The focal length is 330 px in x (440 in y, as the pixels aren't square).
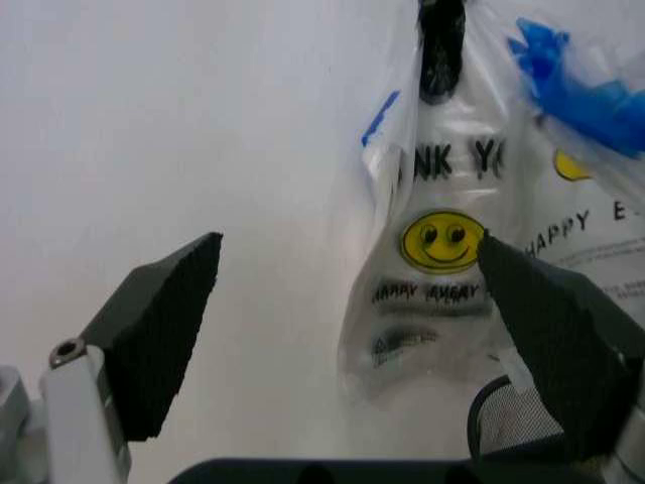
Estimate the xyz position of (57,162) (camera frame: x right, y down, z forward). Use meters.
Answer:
(-0.312, -0.071, 0.383)

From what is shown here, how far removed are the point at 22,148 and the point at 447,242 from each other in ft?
1.77

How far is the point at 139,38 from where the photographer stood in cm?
37.5

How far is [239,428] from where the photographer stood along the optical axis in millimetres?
490

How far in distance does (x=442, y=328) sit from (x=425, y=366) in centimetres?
5.7

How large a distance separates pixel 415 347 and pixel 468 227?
0.510 ft

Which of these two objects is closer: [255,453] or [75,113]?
[75,113]

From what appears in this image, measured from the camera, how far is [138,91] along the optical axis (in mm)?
385

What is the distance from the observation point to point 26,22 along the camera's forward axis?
35.3cm

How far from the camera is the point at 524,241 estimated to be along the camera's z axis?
0.43 m

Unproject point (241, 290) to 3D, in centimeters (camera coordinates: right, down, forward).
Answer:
(-10.9, 5.0, 45.3)

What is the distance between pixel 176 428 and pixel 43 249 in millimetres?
248

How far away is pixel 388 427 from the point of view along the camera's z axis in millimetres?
535

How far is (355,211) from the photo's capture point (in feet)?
1.52

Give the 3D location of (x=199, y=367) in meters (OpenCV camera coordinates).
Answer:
(-0.172, 0.133, 0.462)

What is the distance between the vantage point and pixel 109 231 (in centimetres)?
40.8

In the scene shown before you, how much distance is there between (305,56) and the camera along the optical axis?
0.41 meters

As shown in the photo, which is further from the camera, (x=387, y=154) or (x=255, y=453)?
(x=255, y=453)

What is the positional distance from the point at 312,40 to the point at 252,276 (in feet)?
0.81

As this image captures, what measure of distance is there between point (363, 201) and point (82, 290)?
381mm
